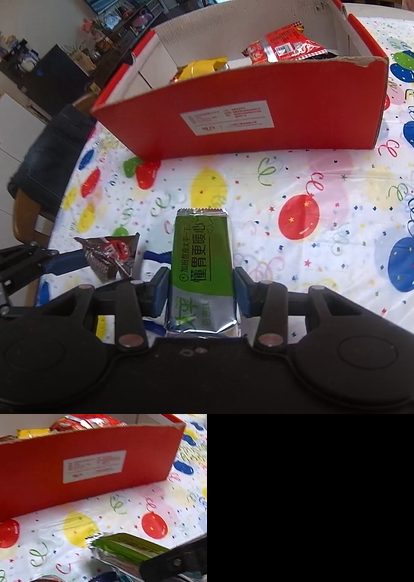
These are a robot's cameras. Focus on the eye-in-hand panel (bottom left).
the spot at <6, 519> vs the spot at <155, 470>, which is further away
the spot at <155, 470>

Need depth of the red cardboard box at <73, 473> from the camera. I need it in cm.
approx. 25.9 centimetres

which is nearer, the spot at <46, 533> or the spot at <152, 456>
the spot at <46, 533>

